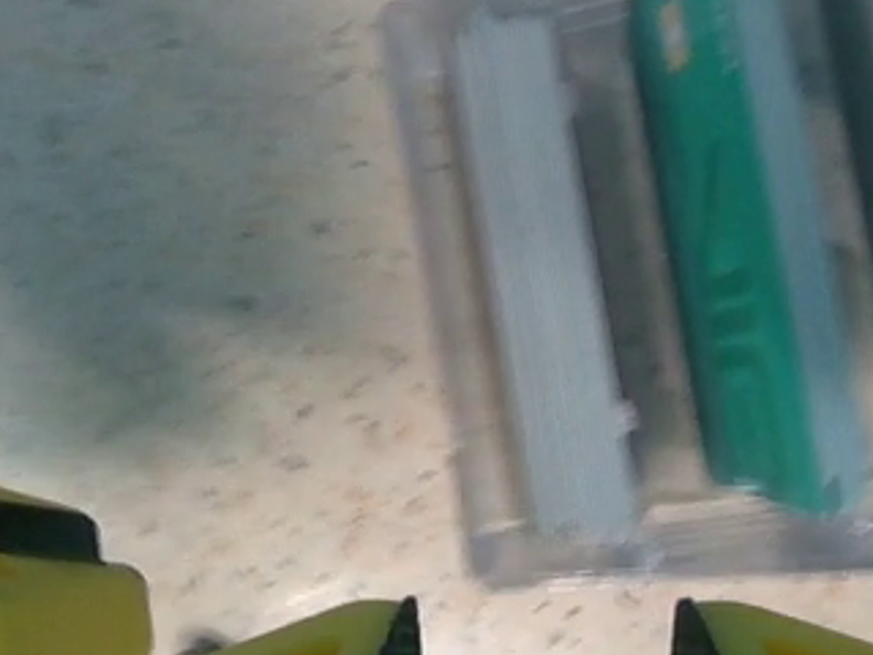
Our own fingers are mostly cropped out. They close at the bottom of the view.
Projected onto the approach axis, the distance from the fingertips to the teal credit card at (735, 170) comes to 3 in.
